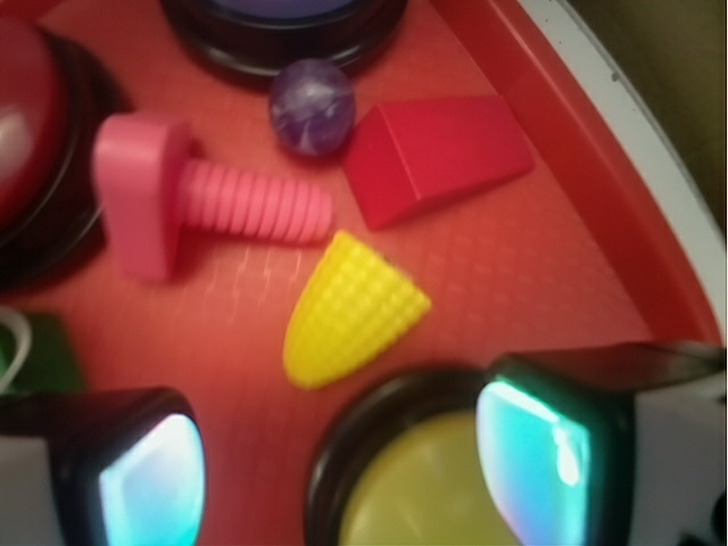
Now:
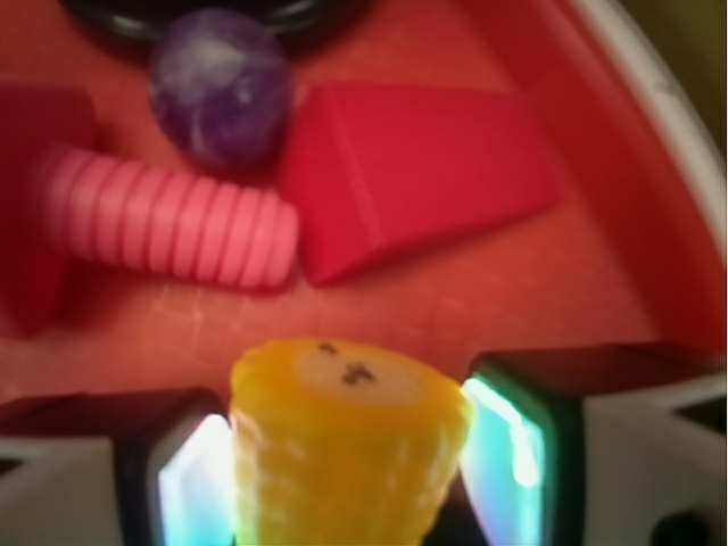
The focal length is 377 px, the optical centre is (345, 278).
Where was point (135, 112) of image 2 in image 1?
[244, 122]
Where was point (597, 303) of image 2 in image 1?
[560, 236]
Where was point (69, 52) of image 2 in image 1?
[190, 80]
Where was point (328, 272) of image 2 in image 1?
[384, 219]
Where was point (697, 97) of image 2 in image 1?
[642, 82]
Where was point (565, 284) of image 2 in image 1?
[537, 224]
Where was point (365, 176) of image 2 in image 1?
[408, 158]
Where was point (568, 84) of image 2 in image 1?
[532, 88]
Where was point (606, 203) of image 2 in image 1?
[563, 167]
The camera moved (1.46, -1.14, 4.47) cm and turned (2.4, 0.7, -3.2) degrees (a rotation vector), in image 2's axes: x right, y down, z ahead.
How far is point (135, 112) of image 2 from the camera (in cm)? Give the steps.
Match in image 1: (244, 122)
Lens distortion: too large to triangulate
Depth ≈ 8.1 cm
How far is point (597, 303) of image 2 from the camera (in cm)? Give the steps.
Match in image 1: (560, 236)
Lens distortion: too large to triangulate
Depth ≈ 9.0 cm
